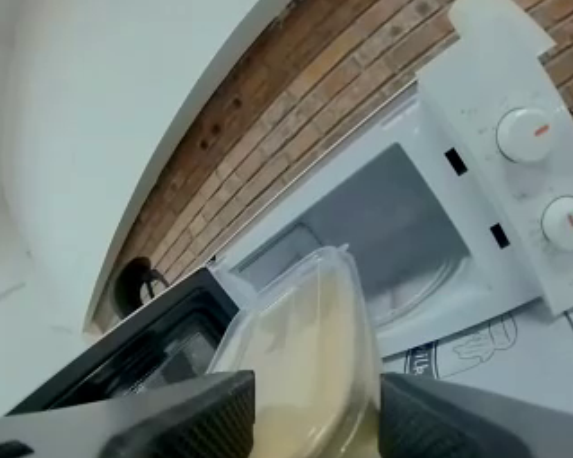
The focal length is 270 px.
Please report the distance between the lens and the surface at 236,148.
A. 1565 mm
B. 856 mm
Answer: B
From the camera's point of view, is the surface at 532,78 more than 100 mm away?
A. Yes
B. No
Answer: A
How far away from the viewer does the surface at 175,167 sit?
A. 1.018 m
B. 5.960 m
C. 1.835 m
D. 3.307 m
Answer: A
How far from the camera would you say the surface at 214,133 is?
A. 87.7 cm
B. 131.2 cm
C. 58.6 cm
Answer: A
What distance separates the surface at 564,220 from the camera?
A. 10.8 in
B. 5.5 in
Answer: B
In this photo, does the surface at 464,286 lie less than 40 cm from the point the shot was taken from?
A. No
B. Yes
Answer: B
